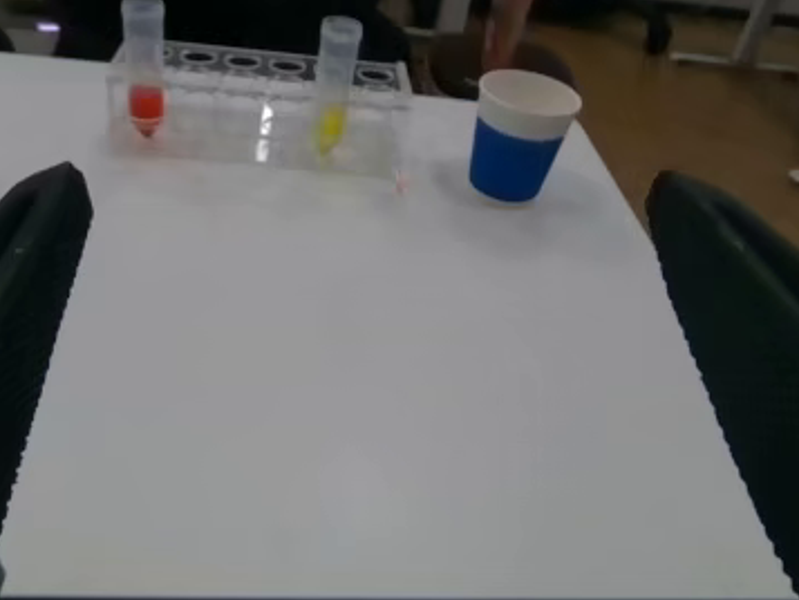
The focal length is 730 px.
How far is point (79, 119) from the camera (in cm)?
63.1
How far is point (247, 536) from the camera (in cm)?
33.9
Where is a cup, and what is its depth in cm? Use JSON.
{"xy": [531, 104], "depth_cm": 57.9}
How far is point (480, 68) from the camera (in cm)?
145.1
